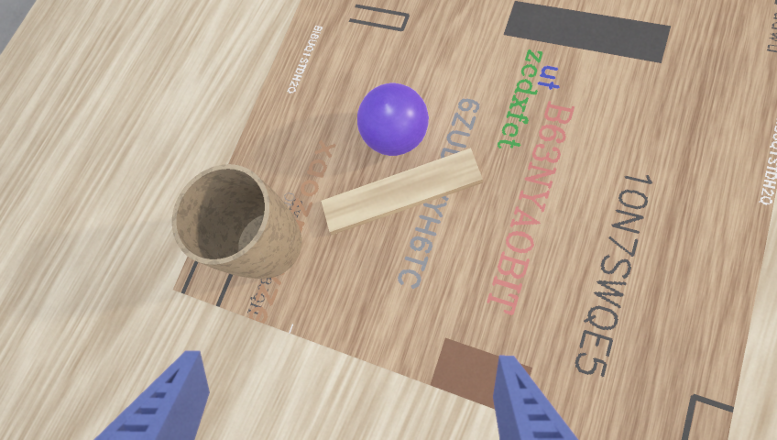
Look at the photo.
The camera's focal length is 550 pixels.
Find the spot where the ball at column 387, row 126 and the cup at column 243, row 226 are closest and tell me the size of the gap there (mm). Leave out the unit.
55
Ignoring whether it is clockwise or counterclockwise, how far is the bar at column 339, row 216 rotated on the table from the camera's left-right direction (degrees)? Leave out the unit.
16
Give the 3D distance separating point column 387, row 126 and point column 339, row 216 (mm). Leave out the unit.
59
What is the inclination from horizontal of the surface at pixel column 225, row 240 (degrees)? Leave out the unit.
81
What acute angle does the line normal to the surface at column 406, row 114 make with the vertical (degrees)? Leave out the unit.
37
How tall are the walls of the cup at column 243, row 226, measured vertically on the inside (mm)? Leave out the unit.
58
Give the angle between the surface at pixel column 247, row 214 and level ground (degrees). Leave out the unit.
79
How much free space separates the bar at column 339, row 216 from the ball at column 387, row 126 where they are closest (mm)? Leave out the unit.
9
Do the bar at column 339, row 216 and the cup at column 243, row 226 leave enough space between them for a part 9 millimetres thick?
Yep
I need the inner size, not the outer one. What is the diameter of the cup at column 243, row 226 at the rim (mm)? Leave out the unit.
46
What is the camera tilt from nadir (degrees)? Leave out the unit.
21
